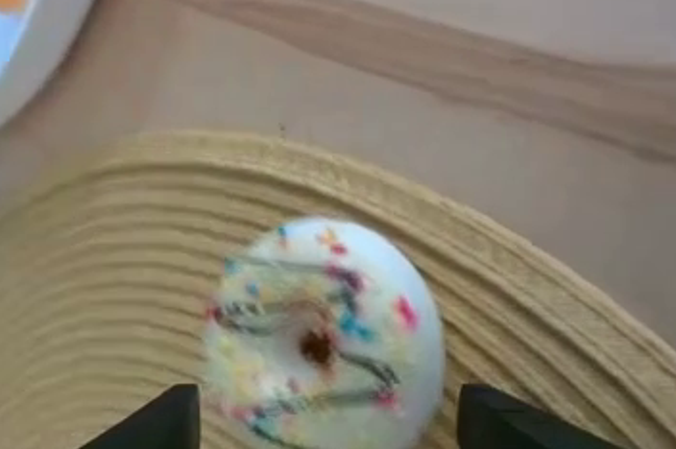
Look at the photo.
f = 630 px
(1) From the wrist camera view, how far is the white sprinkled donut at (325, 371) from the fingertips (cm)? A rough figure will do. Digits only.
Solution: 1
